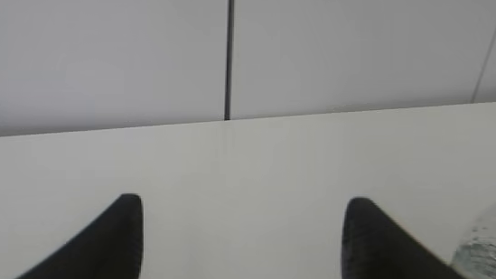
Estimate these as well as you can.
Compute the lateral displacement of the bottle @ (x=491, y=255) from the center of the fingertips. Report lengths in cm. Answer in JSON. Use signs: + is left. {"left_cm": -17.0}
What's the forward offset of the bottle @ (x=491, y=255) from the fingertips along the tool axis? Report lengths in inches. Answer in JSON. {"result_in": 5.9}
